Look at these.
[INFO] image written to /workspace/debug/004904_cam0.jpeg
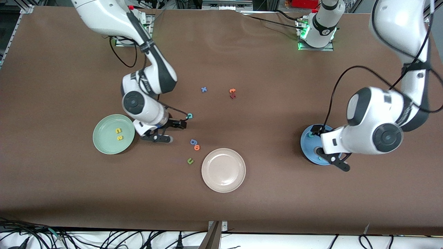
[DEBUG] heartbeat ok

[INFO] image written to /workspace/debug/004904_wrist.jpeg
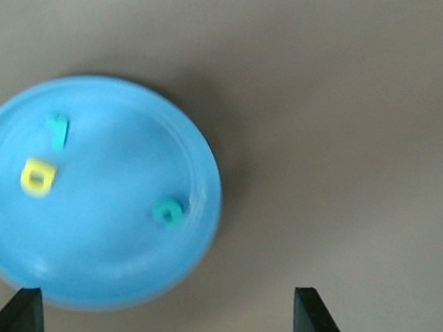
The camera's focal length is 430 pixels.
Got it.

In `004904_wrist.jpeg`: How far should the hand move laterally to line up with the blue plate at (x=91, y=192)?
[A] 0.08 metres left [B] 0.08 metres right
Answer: A
